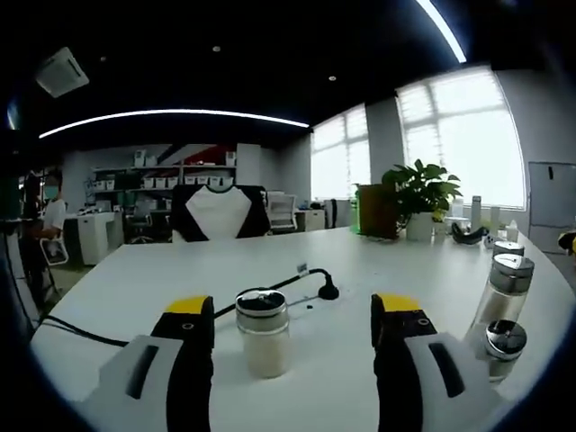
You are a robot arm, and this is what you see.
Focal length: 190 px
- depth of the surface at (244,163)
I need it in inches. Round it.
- The surface at (244,163) appears at a camera distance of 192 inches.
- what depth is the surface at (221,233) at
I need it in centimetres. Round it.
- From the lens, the surface at (221,233) is about 82 centimetres away.
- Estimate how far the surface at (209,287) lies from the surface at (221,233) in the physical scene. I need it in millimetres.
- A string stretched from the surface at (221,233) to the surface at (209,287) would measure 520 millimetres.
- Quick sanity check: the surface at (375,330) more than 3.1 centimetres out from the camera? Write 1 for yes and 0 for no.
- 1
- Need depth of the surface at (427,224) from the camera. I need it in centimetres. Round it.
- Looking through the camera, the surface at (427,224) is about 67 centimetres away.
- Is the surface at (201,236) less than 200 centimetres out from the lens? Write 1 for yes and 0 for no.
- 1
